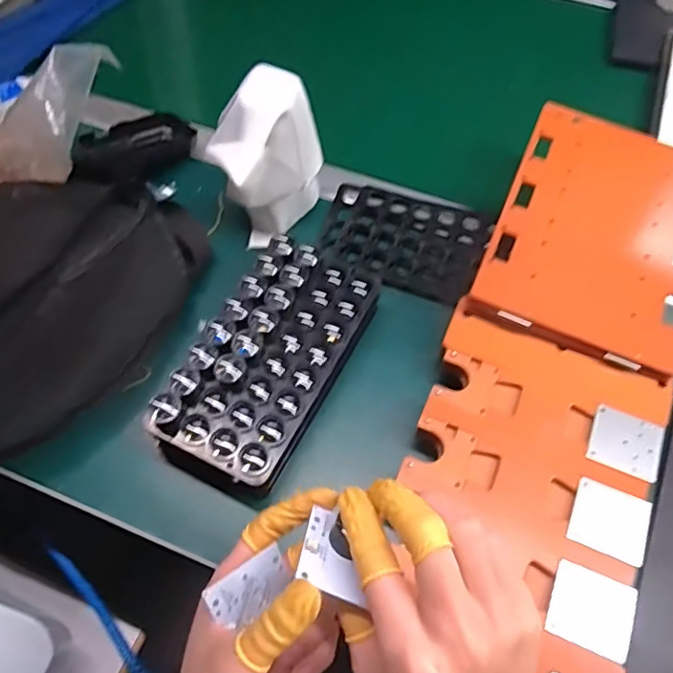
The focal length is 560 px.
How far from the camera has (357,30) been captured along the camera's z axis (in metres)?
0.888

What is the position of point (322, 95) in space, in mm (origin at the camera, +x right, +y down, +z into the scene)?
(-23, -399, 954)

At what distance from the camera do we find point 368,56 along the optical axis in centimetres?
90.3

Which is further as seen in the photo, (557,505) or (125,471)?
(125,471)

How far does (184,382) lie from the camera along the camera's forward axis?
39.1cm

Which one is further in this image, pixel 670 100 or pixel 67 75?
pixel 670 100

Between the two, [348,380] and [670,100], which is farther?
[670,100]

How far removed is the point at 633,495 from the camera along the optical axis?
1.223 ft

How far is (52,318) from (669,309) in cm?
48.0

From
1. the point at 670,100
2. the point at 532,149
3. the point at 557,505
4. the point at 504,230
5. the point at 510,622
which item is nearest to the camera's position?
the point at 510,622

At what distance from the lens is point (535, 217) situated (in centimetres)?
46.6

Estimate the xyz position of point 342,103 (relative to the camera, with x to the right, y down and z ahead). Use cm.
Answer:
(1.0, -38.2, 94.7)

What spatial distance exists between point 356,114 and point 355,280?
1.916 ft

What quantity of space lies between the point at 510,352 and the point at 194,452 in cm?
24.6

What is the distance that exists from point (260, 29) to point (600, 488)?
84.8 cm

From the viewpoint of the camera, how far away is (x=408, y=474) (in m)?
0.375

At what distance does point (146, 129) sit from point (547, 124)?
383mm

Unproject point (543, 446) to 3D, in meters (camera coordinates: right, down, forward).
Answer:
(0.146, 0.079, 0.388)

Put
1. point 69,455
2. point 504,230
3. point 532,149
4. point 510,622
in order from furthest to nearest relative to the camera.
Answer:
point 532,149
point 504,230
point 69,455
point 510,622

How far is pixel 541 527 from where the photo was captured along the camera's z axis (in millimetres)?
361

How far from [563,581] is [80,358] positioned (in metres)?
0.375

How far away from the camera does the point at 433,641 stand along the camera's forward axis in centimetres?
22.0

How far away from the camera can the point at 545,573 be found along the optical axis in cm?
34.5
